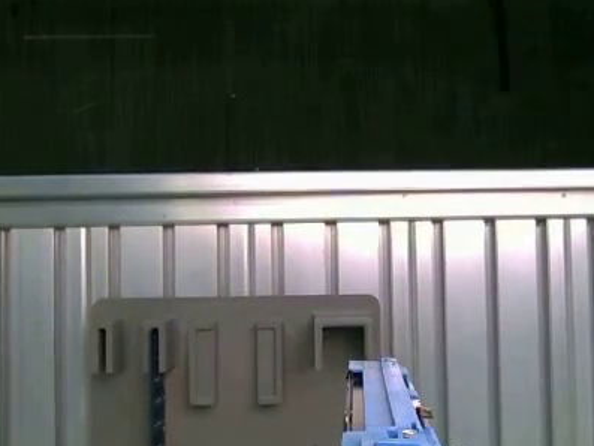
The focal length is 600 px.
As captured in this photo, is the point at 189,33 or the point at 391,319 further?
the point at 189,33

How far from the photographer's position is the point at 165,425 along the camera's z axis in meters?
0.424

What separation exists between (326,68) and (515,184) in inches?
35.03

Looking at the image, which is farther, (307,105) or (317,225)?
(307,105)

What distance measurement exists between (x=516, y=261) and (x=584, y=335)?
7.7cm

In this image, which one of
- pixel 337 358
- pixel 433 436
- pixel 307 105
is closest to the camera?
pixel 433 436

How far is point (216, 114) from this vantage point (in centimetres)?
127.4

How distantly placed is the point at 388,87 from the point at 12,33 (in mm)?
793

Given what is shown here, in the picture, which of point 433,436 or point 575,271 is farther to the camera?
point 575,271

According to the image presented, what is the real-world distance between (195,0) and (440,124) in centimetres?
58.1

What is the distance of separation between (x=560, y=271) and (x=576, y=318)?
3.7 cm

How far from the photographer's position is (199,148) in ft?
4.173

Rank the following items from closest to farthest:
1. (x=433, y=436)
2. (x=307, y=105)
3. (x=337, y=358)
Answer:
(x=433, y=436) < (x=337, y=358) < (x=307, y=105)

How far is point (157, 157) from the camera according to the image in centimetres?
127.6

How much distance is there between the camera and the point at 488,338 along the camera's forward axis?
1.411 feet

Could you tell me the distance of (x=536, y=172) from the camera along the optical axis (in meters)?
0.433

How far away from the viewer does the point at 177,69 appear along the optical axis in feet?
4.208

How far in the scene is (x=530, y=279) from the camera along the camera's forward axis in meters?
0.432

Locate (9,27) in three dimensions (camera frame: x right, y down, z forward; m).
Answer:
(-0.596, -0.407, 1.302)

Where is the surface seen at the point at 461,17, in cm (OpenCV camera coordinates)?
(35.3, -44.2, 125.8)

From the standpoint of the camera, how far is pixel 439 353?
431 mm

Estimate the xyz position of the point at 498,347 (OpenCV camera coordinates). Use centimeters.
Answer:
(15.1, 9.3, 42.8)

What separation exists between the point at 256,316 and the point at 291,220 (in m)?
0.074
